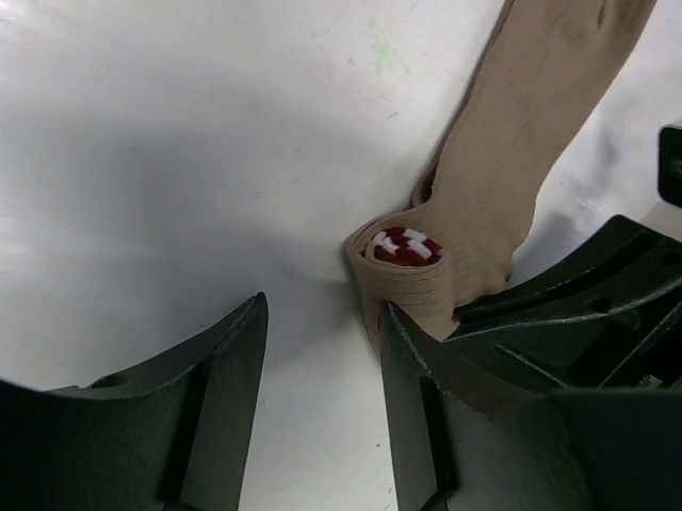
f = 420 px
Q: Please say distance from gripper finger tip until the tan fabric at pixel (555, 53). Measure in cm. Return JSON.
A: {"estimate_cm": 15.9}
